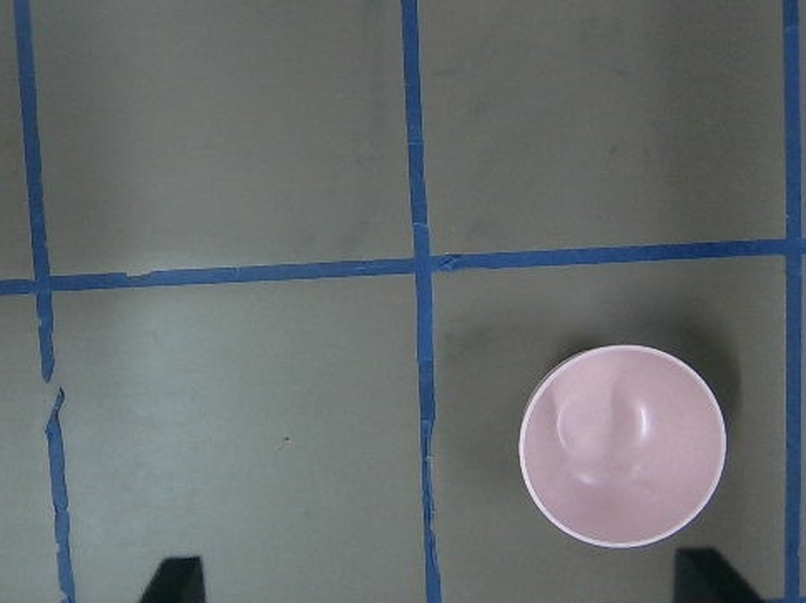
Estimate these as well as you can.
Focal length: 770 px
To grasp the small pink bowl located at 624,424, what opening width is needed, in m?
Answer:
Roughly 0.120m
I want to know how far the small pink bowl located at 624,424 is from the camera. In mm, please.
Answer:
Roughly 499mm
